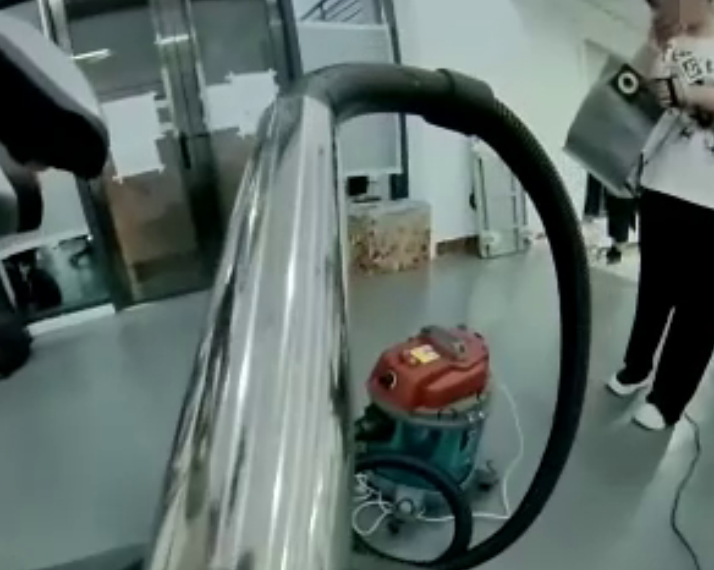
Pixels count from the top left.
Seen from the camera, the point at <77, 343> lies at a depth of 6.4 feet.
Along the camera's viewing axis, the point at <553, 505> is 3.2 feet out.
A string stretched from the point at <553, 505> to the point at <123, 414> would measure 5.4 feet.
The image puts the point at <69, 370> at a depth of 5.4 feet.
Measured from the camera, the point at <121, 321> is 7.5 feet away.
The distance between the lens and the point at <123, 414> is 4.3 feet.
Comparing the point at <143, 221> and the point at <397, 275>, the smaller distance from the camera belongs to the point at <143, 221>.
